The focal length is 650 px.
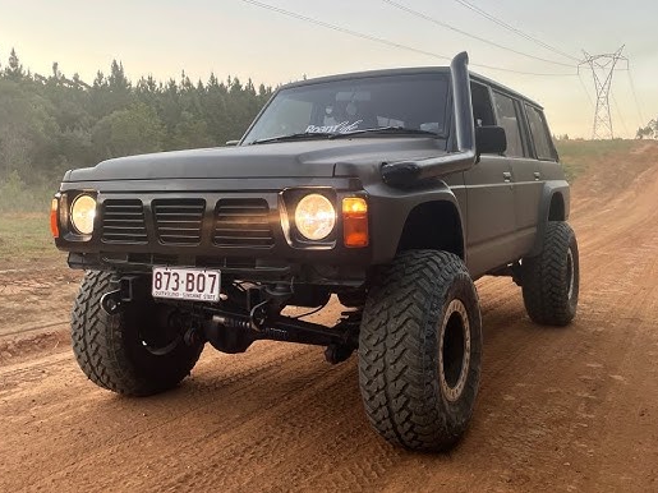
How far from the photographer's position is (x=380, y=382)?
2.99m

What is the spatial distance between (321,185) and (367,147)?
73 centimetres

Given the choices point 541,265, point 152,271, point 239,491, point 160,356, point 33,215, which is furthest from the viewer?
point 33,215

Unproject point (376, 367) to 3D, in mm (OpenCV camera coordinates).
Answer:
(218, 555, 3001)

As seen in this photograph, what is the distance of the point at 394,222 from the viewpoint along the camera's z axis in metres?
2.95

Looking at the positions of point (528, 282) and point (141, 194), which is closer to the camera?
point (141, 194)

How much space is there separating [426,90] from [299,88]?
102 centimetres

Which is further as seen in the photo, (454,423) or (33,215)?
(33,215)

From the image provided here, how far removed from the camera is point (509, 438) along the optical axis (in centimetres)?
336

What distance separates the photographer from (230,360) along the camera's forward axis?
16.1 feet

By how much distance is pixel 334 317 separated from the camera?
6.58m

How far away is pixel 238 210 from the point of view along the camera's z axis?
3010 millimetres

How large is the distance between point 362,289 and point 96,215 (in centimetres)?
141

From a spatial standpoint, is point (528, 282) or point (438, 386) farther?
point (528, 282)

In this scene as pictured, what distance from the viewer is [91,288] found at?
12.8ft

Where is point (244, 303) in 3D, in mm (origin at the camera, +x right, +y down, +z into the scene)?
(-446, 301, 3464)

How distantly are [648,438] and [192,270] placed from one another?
2487 millimetres

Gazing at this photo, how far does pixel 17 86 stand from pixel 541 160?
212 ft

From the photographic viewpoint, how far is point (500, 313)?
6588 mm

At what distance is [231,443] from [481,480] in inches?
48.6

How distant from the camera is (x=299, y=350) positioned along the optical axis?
16.9 feet

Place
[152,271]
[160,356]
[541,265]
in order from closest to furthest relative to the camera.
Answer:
[152,271], [160,356], [541,265]

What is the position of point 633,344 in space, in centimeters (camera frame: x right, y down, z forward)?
(250, 80, 534)
